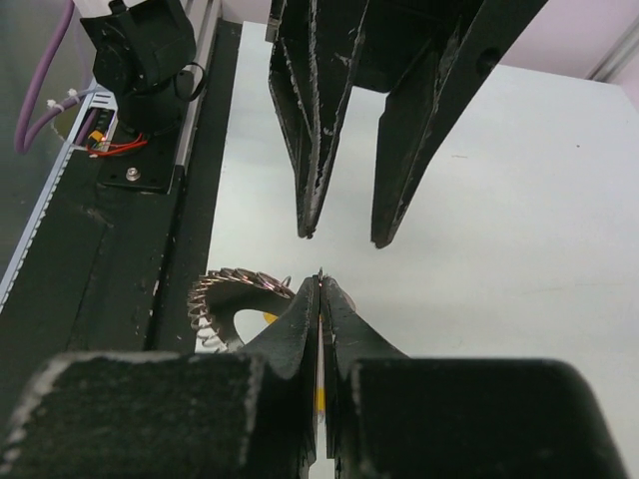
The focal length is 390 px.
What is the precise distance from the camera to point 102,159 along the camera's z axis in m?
0.419

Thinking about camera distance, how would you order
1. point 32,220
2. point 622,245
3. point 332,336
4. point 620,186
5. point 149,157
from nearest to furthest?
point 332,336 < point 32,220 < point 149,157 < point 622,245 < point 620,186

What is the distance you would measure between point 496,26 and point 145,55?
1.053 ft

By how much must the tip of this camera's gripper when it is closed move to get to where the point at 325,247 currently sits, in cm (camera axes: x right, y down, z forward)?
(0.3, -1.0, 27.1)

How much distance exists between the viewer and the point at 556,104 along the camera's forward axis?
0.653 meters

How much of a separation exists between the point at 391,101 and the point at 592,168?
553mm

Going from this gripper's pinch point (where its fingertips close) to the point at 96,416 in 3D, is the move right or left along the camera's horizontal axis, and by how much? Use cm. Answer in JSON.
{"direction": "left", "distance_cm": 1.7}

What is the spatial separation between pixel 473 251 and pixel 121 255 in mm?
378

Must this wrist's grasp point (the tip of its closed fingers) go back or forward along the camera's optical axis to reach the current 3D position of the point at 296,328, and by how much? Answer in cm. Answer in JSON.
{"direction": "back", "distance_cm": 5.6}

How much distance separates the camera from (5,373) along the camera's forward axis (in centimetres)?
30.0

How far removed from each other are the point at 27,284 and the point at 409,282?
1.182 ft

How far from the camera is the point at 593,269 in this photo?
1.570ft

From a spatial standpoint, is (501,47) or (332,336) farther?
(501,47)

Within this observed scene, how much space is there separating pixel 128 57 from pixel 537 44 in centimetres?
70.3

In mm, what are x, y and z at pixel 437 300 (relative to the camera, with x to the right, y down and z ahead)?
(120, 63, 413)

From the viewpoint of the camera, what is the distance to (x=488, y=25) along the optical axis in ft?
0.414

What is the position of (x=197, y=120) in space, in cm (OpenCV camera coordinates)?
(-16.1, -15.4, 49.3)

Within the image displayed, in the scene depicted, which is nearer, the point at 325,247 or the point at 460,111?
the point at 460,111

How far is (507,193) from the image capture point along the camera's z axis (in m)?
0.519

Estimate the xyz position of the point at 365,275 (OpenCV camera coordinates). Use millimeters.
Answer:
(44, 36, 412)

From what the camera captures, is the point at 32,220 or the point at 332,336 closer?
the point at 332,336

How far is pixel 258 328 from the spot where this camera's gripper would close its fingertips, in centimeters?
23.0

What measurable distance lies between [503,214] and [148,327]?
430 millimetres

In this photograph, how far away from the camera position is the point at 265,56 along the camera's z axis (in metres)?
0.575

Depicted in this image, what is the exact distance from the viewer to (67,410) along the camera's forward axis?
3.1cm

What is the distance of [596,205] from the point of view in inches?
21.31

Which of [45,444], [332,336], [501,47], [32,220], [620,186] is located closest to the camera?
[45,444]
